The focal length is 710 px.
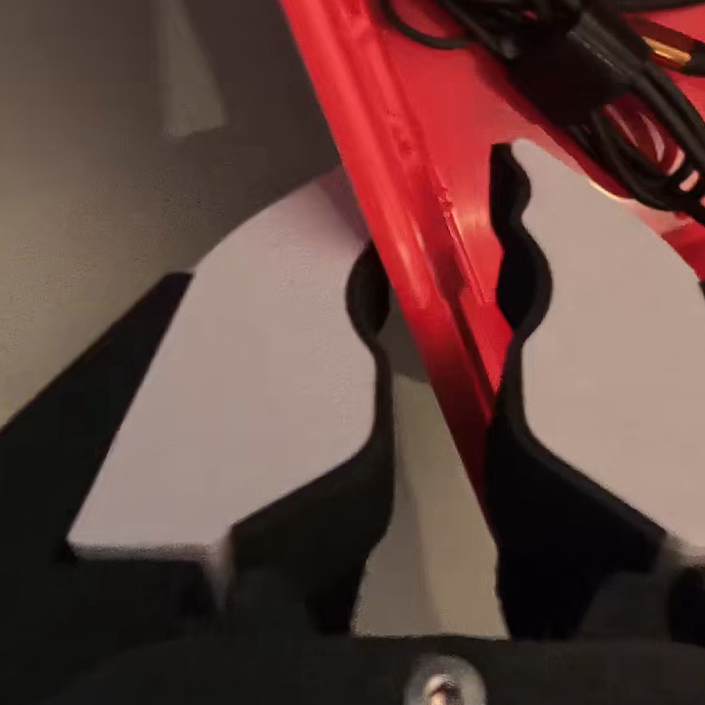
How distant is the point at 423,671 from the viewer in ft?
0.187

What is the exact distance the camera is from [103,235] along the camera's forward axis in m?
0.198

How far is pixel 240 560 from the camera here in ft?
0.230

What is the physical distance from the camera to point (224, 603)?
7.2cm

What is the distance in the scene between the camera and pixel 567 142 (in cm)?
18.0
